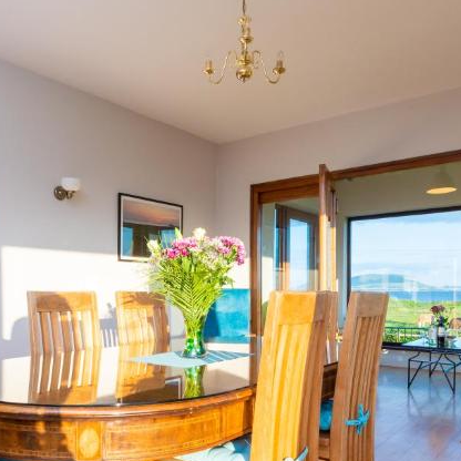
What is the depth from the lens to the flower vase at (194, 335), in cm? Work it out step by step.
Edge pixels: (194, 313), (194, 359)
Actual size across the view: about 21.2 cm
Size in the image = 359 - 313 = 46 px
Focal length: about 510 px
Distance = focal length * actual size / size in the image = 510 * 21.2 / 46 = 235.0 cm
